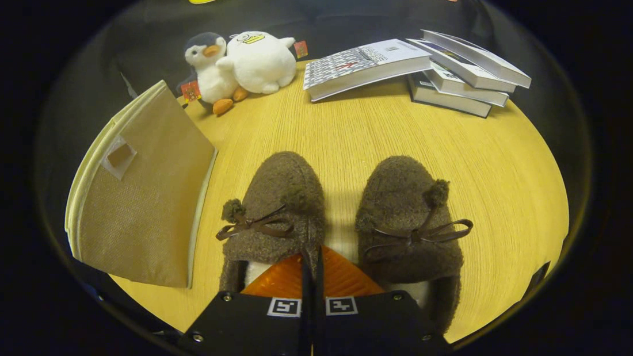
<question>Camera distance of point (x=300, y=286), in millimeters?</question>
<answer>88 millimeters</answer>
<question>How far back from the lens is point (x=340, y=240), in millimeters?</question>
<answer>185 millimeters</answer>
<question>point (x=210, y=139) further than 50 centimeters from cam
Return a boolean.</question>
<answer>false</answer>
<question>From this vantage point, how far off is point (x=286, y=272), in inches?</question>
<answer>4.0 inches</answer>
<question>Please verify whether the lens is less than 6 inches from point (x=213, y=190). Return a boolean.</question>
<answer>false</answer>
